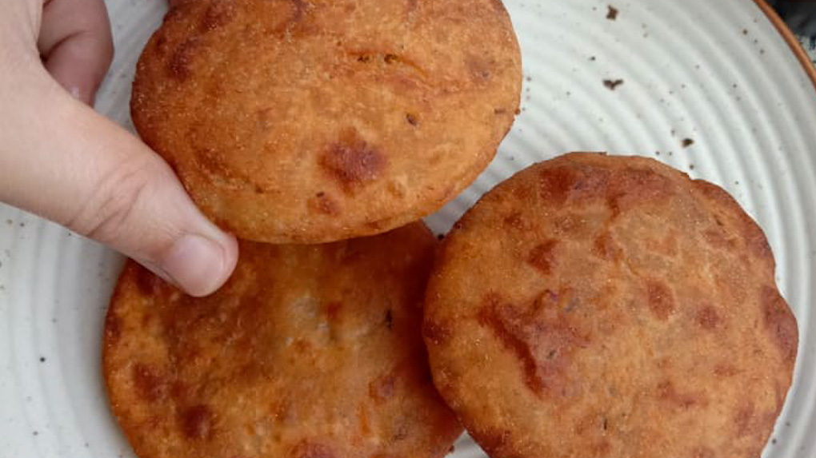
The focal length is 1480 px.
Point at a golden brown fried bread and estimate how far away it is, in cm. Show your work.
Location: (330, 89)
Edges: (134, 124), (518, 59)
Span in the image = sqrt((518 - 134)^2 + (124 - 59)^2) = 389 px
Actual span ≈ 9.3 cm
Distance from the camera = focal length * actual span / span in the image = 1480 * 9.3 / 389 = 35.4 cm
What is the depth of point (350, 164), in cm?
34.6
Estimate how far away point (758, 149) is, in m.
0.43
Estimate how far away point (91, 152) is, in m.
0.34
